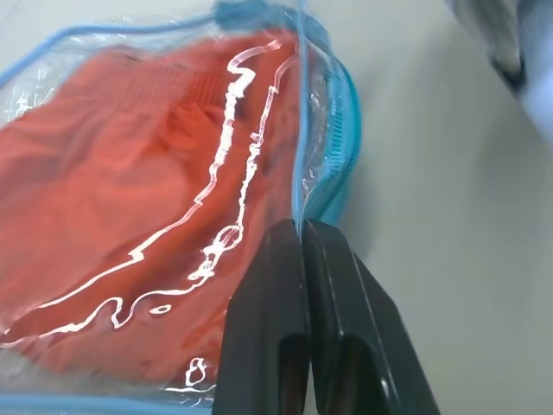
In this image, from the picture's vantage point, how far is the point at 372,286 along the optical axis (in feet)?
0.218

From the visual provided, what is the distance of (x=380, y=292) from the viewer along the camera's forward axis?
0.216 ft

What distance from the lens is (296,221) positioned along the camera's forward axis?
8.8 centimetres

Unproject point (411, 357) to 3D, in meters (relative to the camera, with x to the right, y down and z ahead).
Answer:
(0.023, 0.025, 0.058)

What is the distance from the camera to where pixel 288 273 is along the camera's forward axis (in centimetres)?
6.7

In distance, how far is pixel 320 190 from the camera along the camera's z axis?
10.0cm

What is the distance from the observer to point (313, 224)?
0.083 metres

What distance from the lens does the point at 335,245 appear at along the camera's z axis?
0.074 meters

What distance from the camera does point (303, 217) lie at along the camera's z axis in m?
0.093

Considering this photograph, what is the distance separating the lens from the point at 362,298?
0.207ft
